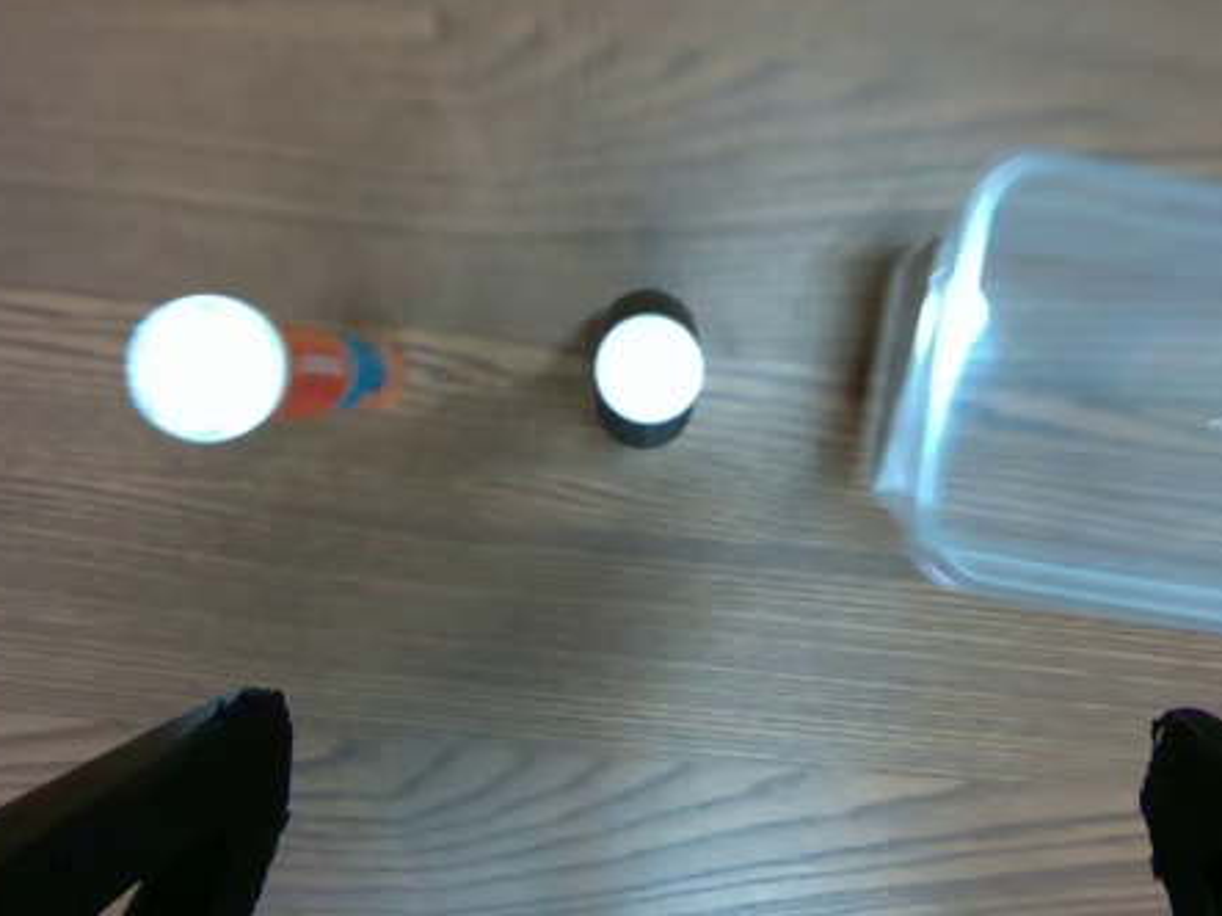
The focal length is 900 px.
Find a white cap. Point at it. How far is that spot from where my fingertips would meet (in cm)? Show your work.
Where the fingertips would meet: pixel (705, 738), depth ≈ 9.5 cm
White cap: pixel (205, 360), depth ≈ 21.0 cm
Forward = object depth - fingertip depth = 21.0 - 9.5 = 11.5 cm
Right of the fingertips ≈ -11.9 cm
Down from the fingertips ≈ -4.8 cm
Straight-line distance = √(forward² + right² + down²) = √(11.5² + (-11.9)² + (-4.8)²) = 17.2 cm
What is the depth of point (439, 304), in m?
0.347
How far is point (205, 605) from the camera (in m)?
0.343
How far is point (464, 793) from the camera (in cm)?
35.5
